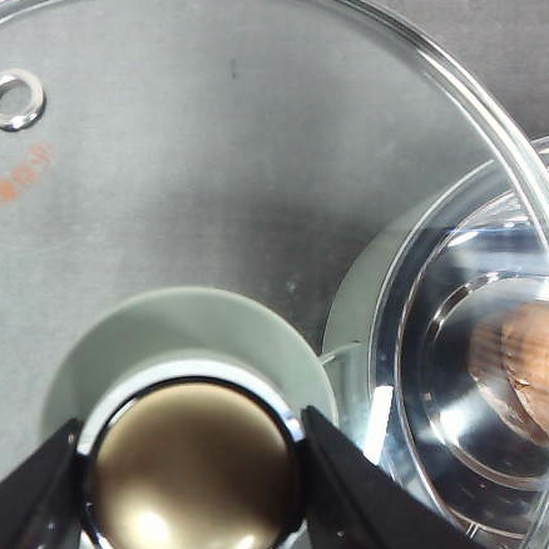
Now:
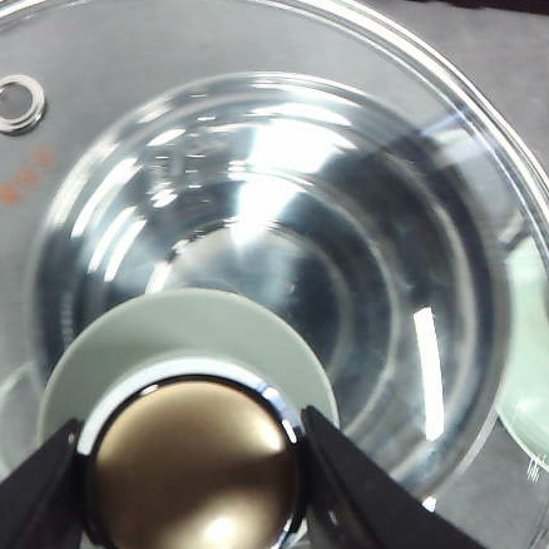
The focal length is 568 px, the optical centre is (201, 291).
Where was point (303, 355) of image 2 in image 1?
moved
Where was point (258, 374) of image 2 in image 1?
moved
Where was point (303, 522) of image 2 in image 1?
on the gripper
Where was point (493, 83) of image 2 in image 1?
out of view
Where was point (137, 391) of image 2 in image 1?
moved
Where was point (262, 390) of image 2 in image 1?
moved
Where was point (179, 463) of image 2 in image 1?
moved
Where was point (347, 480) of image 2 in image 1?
on the gripper
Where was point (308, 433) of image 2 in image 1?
on the gripper
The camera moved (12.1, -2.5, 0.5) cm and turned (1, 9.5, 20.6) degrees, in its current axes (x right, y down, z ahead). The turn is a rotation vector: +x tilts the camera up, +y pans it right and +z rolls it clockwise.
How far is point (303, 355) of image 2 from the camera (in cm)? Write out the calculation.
In image 1: it moved, so can't triangulate
Estimated depth: about 13.2 cm
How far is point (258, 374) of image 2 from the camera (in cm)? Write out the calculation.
In image 1: it moved, so can't triangulate
Estimated depth: about 10.8 cm
